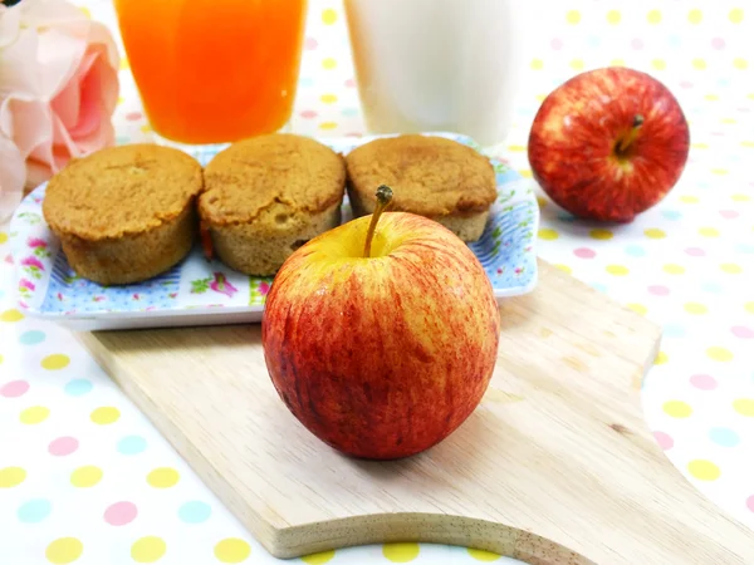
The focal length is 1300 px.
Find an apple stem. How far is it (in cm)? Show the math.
Pixel: (376, 216)
Endpoints: (365, 256), (386, 185)
Size in pixels = sqrt((386 - 365)^2 + (256 - 185)^2) = 74 px
Actual size: about 2.2 cm
Distance = focal length * actual size / size in pixels = 1300 * 2.2 / 74 = 38.6 cm
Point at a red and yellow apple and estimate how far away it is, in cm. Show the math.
Pixel: (382, 334)
Endpoints: (349, 455), (415, 216)
Size in pixels = sqrt((415 - 349)^2 + (455 - 216)^2) = 248 px
Actual size: about 7.2 cm
Distance = focal length * actual size / size in pixels = 1300 * 7.2 / 248 = 37.7 cm
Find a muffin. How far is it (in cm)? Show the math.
Pixel: (125, 211)
Endpoints: (57, 235), (201, 183)
Size in pixels = sqrt((201 - 57)^2 + (235 - 183)^2) = 153 px
Actual size: about 5.6 cm
Distance = focal length * actual size / size in pixels = 1300 * 5.6 / 153 = 47.6 cm
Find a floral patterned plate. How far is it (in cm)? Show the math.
Pixel: (225, 284)
Endpoints: (18, 291), (534, 231)
Size in pixels = sqrt((534 - 18)^2 + (291 - 231)^2) = 519 px
Actual size: about 18.9 cm
Distance = focal length * actual size / size in pixels = 1300 * 18.9 / 519 = 47.3 cm
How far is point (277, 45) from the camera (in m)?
0.543
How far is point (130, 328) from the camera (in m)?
0.456
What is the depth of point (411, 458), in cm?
40.5
